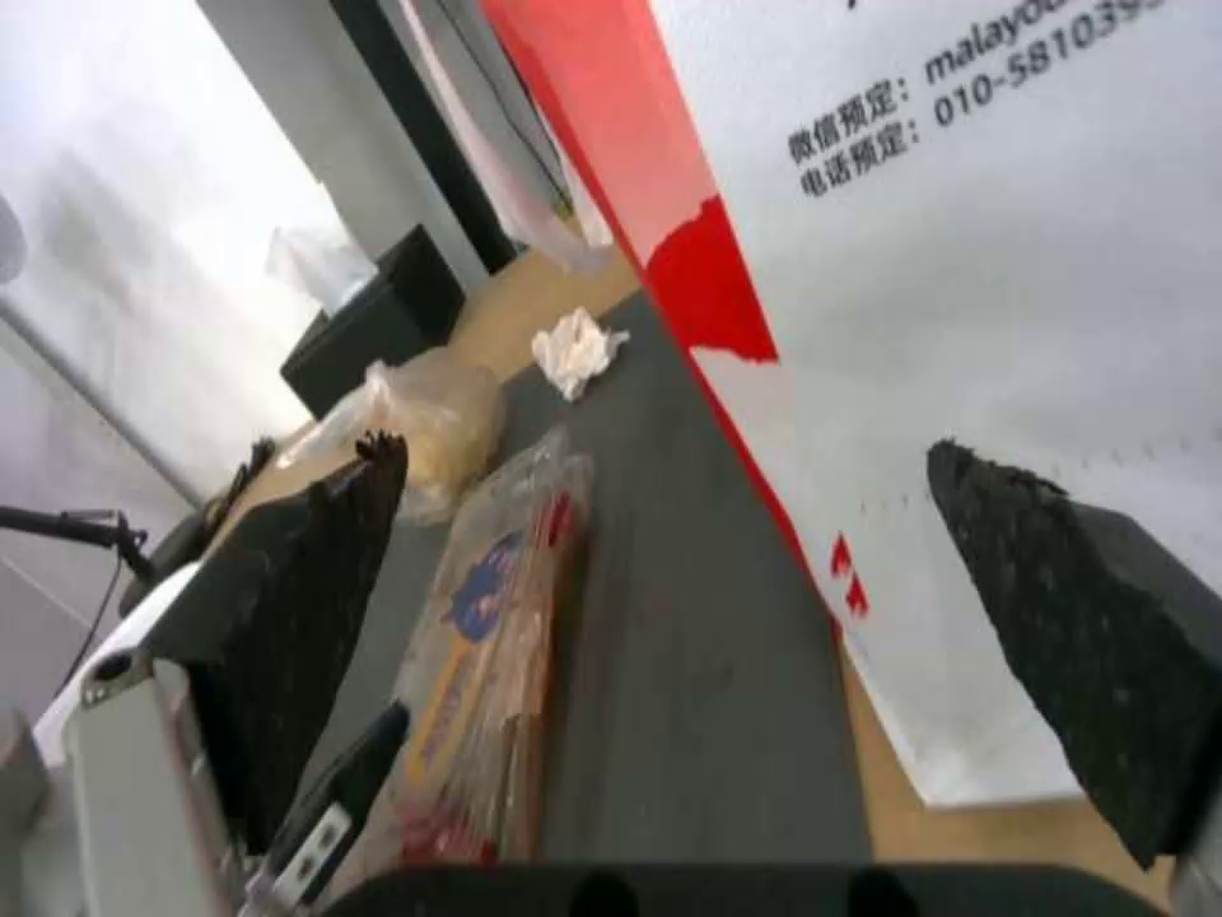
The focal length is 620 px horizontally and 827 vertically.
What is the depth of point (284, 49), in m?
0.80
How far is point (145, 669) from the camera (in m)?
0.07
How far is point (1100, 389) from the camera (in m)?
0.12
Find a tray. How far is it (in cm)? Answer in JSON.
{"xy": [713, 662], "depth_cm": 27.4}
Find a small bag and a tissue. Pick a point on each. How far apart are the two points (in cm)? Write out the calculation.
Small bag: pixel (434, 427), depth ≈ 45.4 cm
Tissue: pixel (575, 350), depth ≈ 48.8 cm
Gap across the image ≈ 11.2 cm
Depth gap = 48.8 - 45.4 = 3.4 cm
Distance = √(gap across the image² + depth gap²) = √(11.2² + 3.4²) = 11.7 cm
